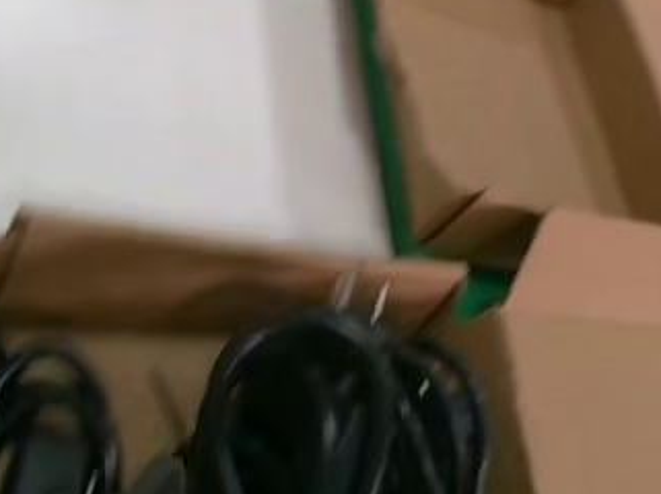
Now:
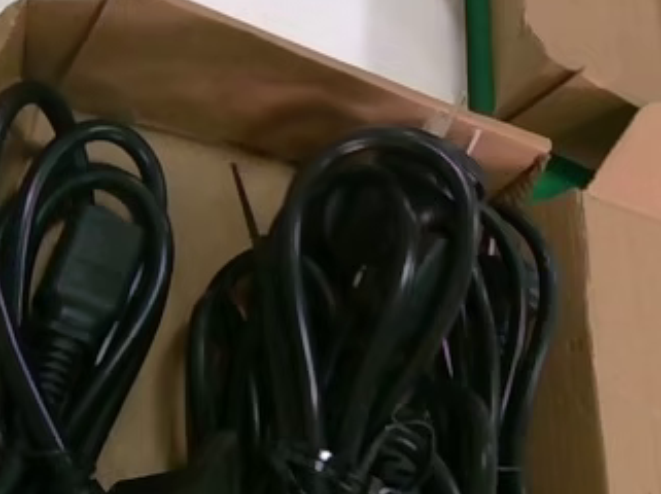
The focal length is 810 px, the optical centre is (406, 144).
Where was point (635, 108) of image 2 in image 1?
[538, 217]
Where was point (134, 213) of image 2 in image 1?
[79, 421]
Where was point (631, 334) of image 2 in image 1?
[564, 438]
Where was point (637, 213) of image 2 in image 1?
[555, 316]
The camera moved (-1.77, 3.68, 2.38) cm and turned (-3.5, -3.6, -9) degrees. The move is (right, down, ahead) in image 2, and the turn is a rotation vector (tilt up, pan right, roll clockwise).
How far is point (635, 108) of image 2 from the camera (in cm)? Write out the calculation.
In image 1: (538, 217)
Lens distortion: small
Without the rotation = (538, 217) rotated by (3.5, 3.6, 9) degrees = (581, 192)
Parallax in y = 192 - 108 = 84 px
Pixels from centre = 192 - 144 = 48 px
Depth = (focal length * move down - pixels from centre * move ahead) / parallax = (810 * 3.68 - 48 * 2.38) / 84 = (2980.8 - 114.24) / 84 = 2866.56 / 84 = 34.1 cm
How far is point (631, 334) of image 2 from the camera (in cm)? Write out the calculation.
In image 1: (564, 438)
Lens distortion: small
Without the rotation = (564, 438) rotated by (3.5, 3.6, 9) degrees = (569, 411)
Parallax in y = 411 - 334 = 77 px
Pixels from centre = 411 - 144 = 267 px
Depth = (focal length * move down - pixels from centre * move ahead) / parallax = (810 * 3.68 - 267 * 2.38) / 77 = (2980.8 - 635.46) / 77 = 2345.34 / 77 = 30.5 cm
